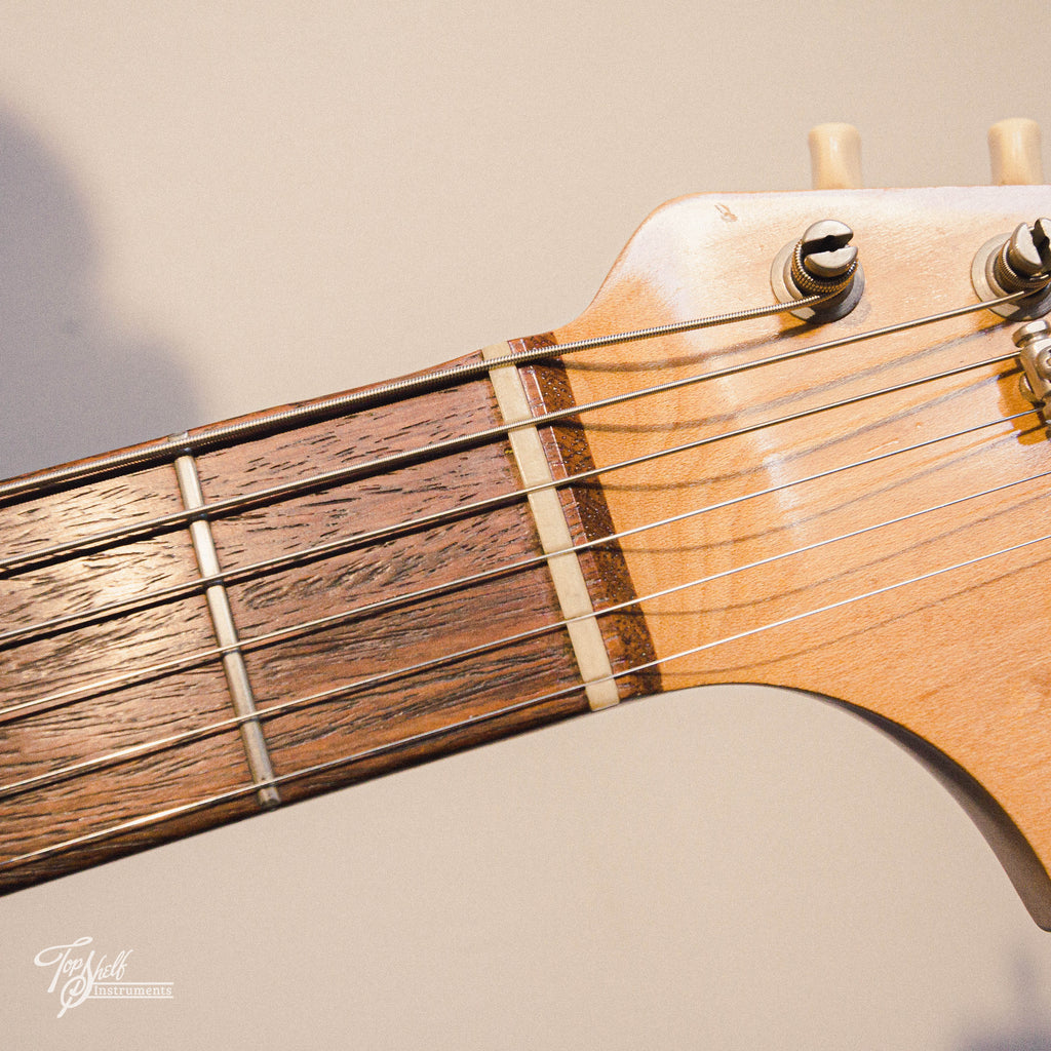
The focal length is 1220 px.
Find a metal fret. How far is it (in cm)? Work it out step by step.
Position in the image: (228, 636)
Edge pixels: (181, 456), (269, 806)
Size in pixels = sqrt((269 - 181)^2 + (806 - 456)^2) = 361 px
Physical size: about 4.2 cm
Distance from the camera = focal length * physical size / size in pixels = 1220 * 4.2 / 361 = 14.2 cm
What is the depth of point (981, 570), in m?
0.156
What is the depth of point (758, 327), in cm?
15.5
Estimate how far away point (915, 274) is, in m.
0.157
